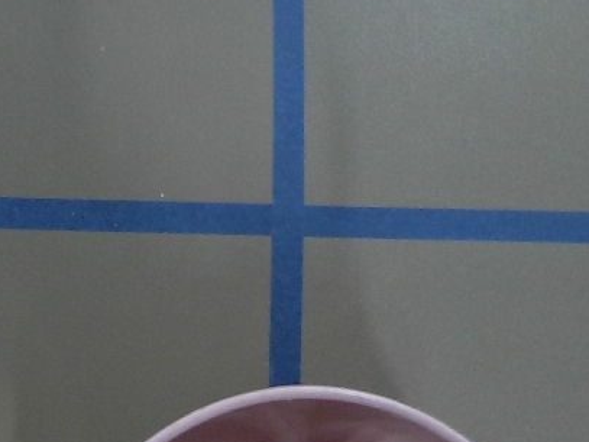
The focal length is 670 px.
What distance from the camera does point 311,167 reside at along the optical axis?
0.698 feet

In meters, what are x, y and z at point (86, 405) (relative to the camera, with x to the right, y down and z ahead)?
(-0.063, 0.056, 0.201)

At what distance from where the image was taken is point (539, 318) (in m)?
0.215

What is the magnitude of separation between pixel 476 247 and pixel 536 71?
6.0 centimetres

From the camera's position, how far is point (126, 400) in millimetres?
202

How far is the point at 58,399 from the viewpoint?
20.0cm

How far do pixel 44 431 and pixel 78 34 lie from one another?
0.406 feet

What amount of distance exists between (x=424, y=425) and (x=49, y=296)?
11.5 cm

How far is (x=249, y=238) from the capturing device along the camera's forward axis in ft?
0.686

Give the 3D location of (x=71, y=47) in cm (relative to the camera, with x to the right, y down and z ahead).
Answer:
(-7.1, -5.5, 20.9)

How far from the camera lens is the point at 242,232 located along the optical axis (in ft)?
0.686

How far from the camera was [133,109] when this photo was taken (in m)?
0.209

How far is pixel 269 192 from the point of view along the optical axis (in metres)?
0.211

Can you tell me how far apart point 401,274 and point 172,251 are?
72mm

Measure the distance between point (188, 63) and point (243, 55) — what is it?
0.018 m

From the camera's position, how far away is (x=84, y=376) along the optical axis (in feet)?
0.661

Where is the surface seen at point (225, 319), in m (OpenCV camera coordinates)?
(-0.021, 0.030, 0.206)

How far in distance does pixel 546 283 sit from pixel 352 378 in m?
0.068
